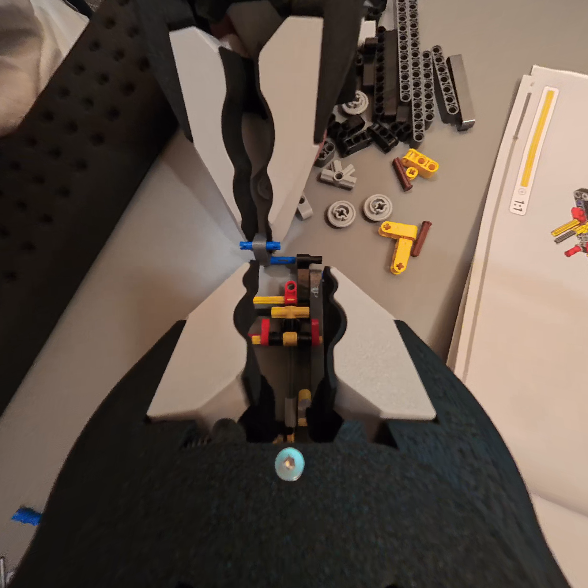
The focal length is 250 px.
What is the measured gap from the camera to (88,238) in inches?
6.79

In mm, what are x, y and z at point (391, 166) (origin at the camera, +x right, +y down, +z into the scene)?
(68, -89, 172)

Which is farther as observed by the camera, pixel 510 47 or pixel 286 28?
pixel 510 47

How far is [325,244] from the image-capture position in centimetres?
16.9

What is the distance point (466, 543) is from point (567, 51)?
0.970 ft

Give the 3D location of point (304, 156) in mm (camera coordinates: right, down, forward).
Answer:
(5, -65, 117)

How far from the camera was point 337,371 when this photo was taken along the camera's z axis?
0.073 m

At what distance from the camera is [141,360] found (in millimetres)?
77

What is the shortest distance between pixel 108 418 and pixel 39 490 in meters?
0.184

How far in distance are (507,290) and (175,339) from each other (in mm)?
179

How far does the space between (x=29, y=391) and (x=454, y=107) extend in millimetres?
349

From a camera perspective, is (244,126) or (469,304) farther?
(244,126)

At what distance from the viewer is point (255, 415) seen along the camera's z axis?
0.154 metres

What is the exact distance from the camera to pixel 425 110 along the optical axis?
16.6cm

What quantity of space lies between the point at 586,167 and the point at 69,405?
37.4 cm

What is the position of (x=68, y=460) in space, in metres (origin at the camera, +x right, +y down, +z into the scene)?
(-0.049, 0.036, 0.054)

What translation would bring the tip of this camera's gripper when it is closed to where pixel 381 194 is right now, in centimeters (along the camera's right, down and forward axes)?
(6.1, -5.4, 1.8)

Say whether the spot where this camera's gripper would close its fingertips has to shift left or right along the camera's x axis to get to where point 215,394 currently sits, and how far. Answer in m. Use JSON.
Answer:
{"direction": "left", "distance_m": 0.020}

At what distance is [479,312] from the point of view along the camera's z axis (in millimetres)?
143

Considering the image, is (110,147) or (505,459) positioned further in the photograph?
(110,147)

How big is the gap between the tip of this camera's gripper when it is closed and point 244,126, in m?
0.117

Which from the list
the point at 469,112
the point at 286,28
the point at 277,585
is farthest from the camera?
the point at 469,112

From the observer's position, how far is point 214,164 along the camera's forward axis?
128 millimetres

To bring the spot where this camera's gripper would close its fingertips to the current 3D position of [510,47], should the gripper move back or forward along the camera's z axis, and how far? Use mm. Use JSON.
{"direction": "forward", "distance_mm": 24}

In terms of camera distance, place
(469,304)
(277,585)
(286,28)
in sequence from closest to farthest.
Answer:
1. (277,585)
2. (286,28)
3. (469,304)

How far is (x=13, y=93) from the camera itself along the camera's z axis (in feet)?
0.617

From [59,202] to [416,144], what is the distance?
24.4 centimetres
